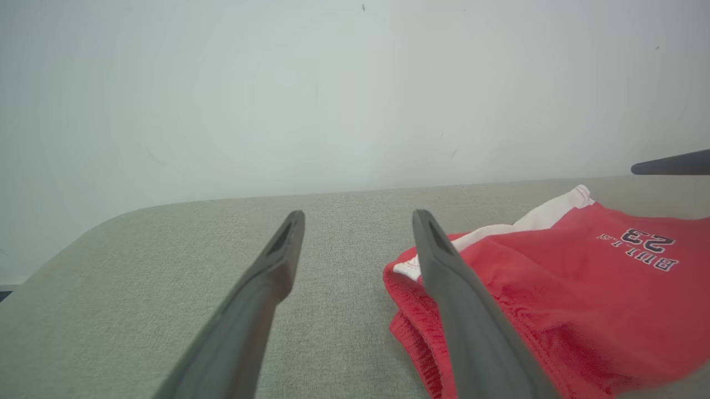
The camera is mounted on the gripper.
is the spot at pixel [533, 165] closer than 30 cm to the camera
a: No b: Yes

a

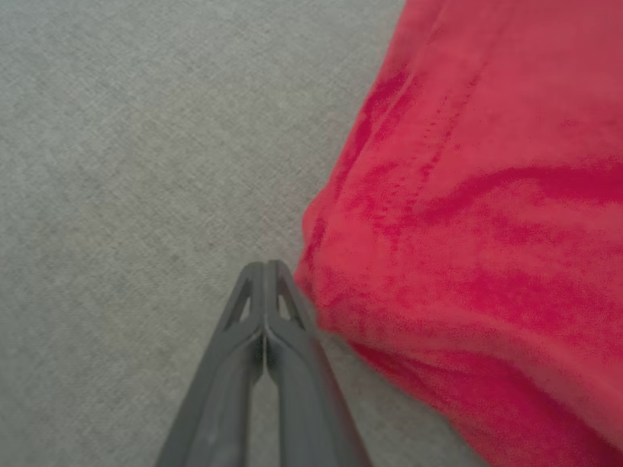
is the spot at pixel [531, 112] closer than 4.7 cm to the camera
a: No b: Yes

a

